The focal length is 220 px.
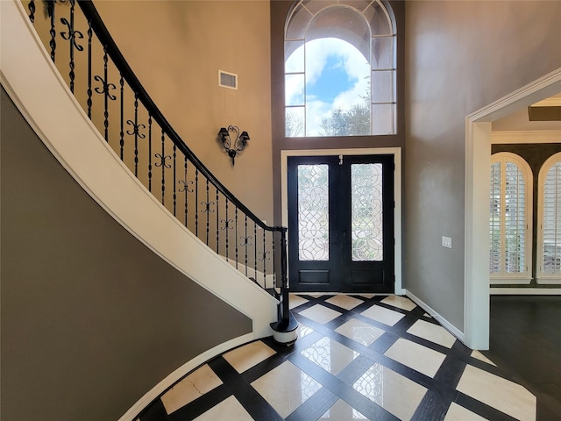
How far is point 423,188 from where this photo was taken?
10.1 feet

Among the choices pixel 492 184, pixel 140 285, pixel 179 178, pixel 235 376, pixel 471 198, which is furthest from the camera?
pixel 492 184

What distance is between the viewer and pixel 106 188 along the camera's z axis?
4.33ft

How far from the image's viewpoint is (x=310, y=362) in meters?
2.04

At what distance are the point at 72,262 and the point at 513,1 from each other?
11.7 feet

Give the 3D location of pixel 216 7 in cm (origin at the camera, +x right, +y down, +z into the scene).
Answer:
(-94, -296, 321)

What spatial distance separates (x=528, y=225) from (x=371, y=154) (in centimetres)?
269

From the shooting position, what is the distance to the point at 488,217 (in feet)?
7.24

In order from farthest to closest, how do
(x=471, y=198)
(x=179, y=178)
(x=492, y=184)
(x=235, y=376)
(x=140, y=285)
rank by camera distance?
(x=492, y=184) > (x=179, y=178) > (x=471, y=198) > (x=235, y=376) > (x=140, y=285)

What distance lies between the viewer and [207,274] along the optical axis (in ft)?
6.38

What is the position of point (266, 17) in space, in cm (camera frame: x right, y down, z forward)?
(-24, -320, 366)

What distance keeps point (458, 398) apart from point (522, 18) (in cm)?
289

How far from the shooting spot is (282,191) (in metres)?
3.71

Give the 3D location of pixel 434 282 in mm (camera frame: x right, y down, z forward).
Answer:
(1981, 931, 2832)

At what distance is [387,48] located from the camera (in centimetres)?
368

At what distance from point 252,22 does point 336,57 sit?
58.4 inches

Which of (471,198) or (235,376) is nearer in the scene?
(235,376)

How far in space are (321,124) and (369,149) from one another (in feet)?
2.97

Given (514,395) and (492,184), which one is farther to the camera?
(492,184)

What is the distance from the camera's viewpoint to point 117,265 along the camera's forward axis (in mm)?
1407

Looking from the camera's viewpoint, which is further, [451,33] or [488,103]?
[451,33]

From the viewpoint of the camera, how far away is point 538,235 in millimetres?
3477

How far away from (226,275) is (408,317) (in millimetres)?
2449
